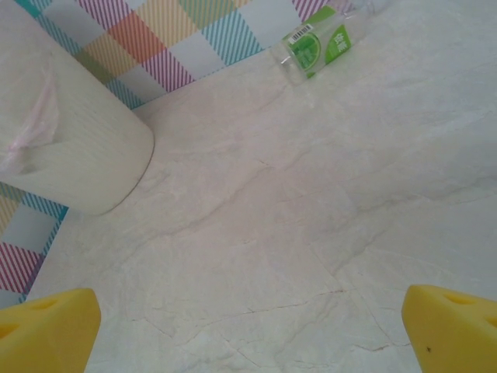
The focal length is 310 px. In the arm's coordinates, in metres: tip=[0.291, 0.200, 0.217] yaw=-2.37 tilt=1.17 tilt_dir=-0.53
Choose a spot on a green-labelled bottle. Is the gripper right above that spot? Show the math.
Green-labelled bottle: at (314, 47)
Going straight down, the gripper lands at: (390, 366)
Error right in the picture ~ 0.013 m (measured parallel to the ground, though from here the point appears left of the landing spot)
Error up in the picture ~ 0.364 m
Picture right, in the arm's axes = (cos(yaw), sin(yaw)) = (cos(-2.37), sin(-2.37)) = (-0.717, -0.697)
Picture up, in the arm's axes = (-sin(yaw), cos(yaw)) = (0.697, -0.717)
Move = error right * picture right + error up * picture up = 0.013 * (-0.717, -0.697) + 0.364 * (0.697, -0.717) = (0.244, -0.270) m
Target = tip + move = (0.291, 0.200) + (0.244, -0.270) = (0.535, -0.070) m
Distance to move = sqrt(0.244**2 + (-0.270)**2) = 0.364 m
Lined up (within 0.02 m)? 0.364 >= 0.02, so no
